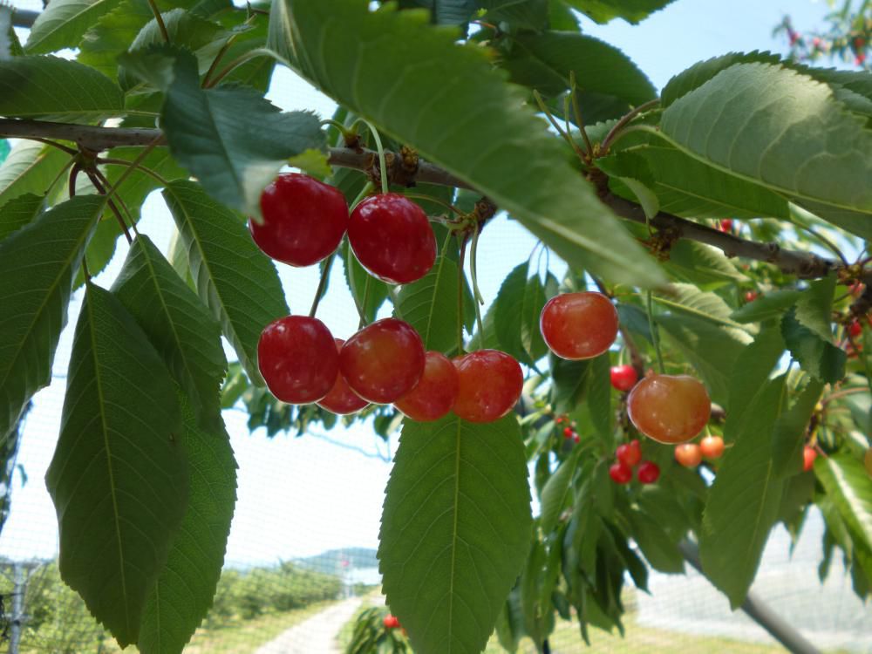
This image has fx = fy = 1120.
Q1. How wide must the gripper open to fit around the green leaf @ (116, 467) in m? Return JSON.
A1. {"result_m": 0.035}

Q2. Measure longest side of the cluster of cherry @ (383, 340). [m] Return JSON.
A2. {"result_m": 0.076}

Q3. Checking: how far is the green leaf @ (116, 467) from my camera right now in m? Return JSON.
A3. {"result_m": 0.291}

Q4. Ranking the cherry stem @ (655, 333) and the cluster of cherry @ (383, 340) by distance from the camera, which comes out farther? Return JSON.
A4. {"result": "cherry stem"}

